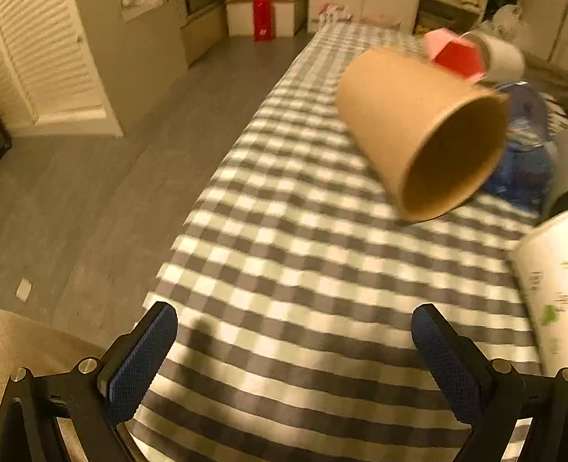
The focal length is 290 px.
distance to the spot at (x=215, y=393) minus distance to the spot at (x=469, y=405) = 55 millimeters
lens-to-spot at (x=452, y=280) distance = 140 millimeters
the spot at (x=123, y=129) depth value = 1028 millimeters
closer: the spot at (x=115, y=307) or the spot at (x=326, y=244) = the spot at (x=326, y=244)
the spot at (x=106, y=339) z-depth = 602 millimeters
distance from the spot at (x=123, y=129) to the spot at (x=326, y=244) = 1208 millimeters
